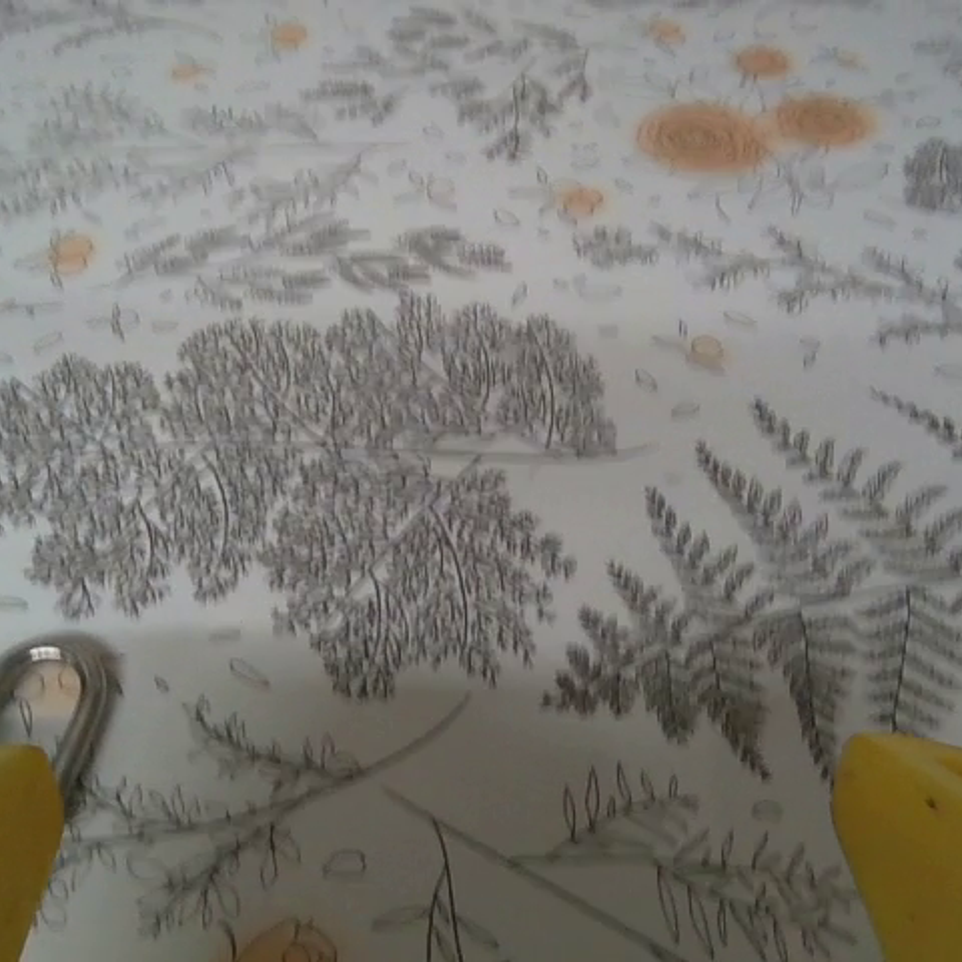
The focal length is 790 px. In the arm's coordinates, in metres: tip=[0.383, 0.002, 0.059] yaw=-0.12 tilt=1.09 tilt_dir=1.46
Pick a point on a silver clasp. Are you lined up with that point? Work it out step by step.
Silver clasp: at (75, 650)
Going straight down, the gripper lands at: (453, 859)
Error right in the picture: about -0.073 m
Error up in the picture: about 0.039 m
Picture right, in the arm's axes = (cos(yaw), sin(yaw)) = (cos(-0.12), sin(-0.12)) = (0.993, -0.120)
Picture up, in the arm's axes = (-sin(yaw), cos(yaw)) = (0.120, 0.993)
Move = error right * picture right + error up * picture up = -0.073 * (0.993, -0.120) + 0.039 * (0.120, 0.993) = (-0.068, 0.047) m
Goal = tip + move = (0.383, 0.002) + (-0.068, 0.047) = (0.315, 0.049) m
Distance to move = sqrt((-0.068)^2 + 0.047^2) = 0.083 m
Lined up (within 0.02 m)? 0.083 >= 0.02, so no
